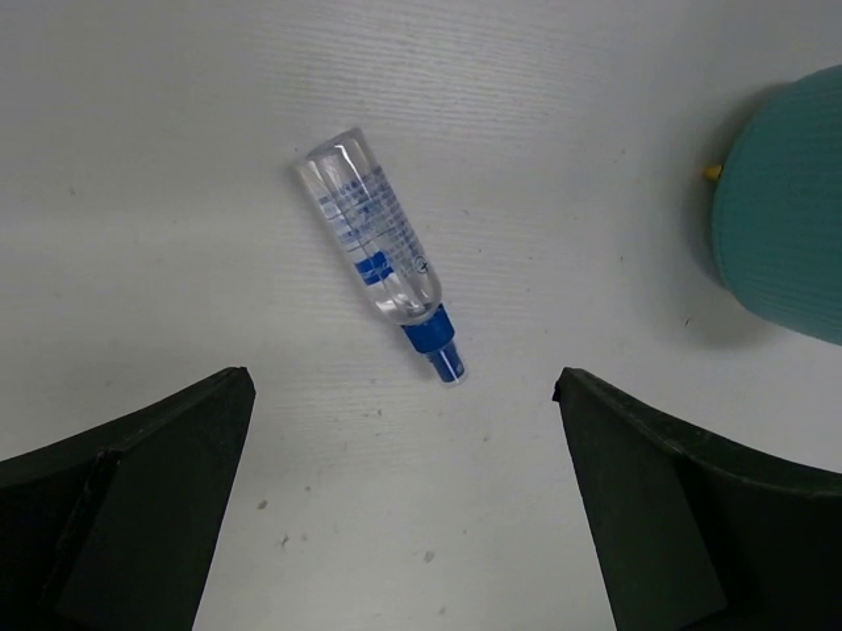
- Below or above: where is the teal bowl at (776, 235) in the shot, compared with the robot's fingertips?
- Above.
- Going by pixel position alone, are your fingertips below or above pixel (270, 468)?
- Above.
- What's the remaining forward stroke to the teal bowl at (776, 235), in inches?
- About 4.2 in.
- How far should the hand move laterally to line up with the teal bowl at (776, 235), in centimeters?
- Right by 17.7 cm.
